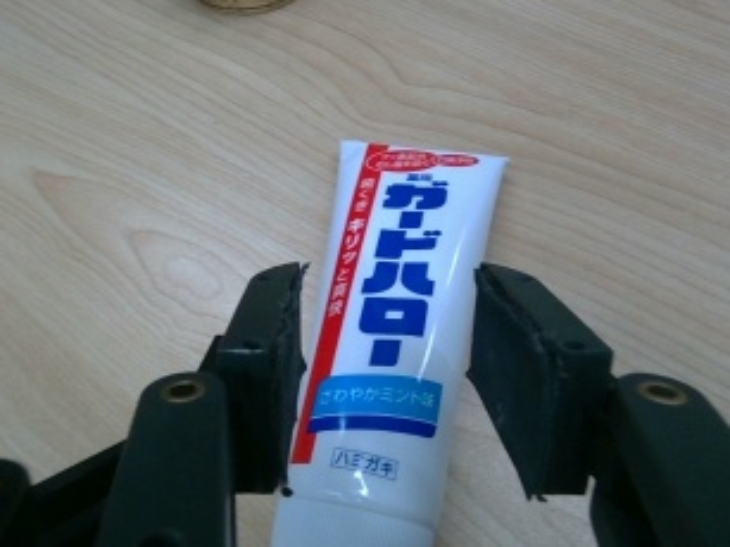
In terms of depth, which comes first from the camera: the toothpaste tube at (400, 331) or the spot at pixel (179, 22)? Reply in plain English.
The toothpaste tube at (400, 331), it seems.
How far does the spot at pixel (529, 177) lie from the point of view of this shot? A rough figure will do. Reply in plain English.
I'd say 0.20 m.
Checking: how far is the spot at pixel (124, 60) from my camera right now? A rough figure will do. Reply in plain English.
The depth is 0.23 m.
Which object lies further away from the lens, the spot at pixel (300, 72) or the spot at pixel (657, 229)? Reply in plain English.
The spot at pixel (300, 72) lies farther out.
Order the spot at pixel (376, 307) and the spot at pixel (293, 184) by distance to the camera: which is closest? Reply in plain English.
Should be the spot at pixel (376, 307).
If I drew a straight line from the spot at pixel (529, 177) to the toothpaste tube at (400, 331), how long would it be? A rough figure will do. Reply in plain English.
Approximately 0.09 m.
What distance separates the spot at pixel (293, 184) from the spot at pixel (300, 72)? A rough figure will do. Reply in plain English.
Roughly 0.06 m.
